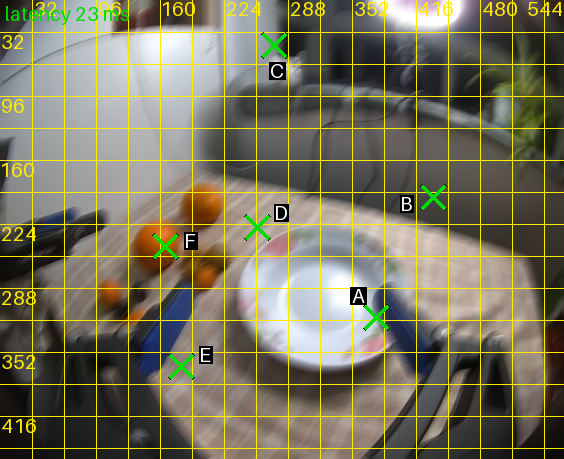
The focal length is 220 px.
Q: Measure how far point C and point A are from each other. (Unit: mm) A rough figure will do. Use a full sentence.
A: Between point C and point A, the distance is 868 mm.
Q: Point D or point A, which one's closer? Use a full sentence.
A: Weighing point A against point D for camera distance, the nearer is point A.
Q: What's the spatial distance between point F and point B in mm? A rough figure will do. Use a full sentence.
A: As the crow flies, point F to point B is 518 mm.
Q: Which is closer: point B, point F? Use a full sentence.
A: Comparing point B and point F, the smaller distance from the camera belongs to point F.
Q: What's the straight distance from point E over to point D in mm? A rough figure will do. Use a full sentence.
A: The real-world distance between point E and point D is approximately 231 mm.
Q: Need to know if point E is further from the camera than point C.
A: nope
